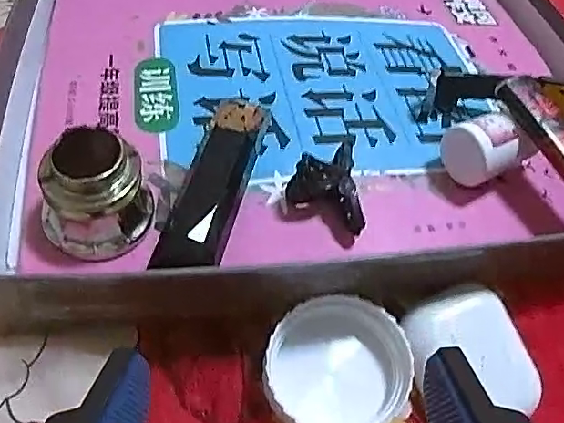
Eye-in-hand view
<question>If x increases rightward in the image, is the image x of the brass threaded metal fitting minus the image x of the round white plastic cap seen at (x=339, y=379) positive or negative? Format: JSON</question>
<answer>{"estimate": "negative"}</answer>
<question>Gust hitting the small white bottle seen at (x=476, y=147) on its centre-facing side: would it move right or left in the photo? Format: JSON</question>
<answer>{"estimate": "right"}</answer>
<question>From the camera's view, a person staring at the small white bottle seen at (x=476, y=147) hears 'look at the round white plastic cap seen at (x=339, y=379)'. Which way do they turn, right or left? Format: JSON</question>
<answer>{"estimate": "left"}</answer>
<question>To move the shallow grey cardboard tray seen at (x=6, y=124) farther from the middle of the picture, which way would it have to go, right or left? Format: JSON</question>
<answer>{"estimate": "left"}</answer>
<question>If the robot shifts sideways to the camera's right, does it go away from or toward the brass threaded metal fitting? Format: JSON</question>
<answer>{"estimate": "away from"}</answer>
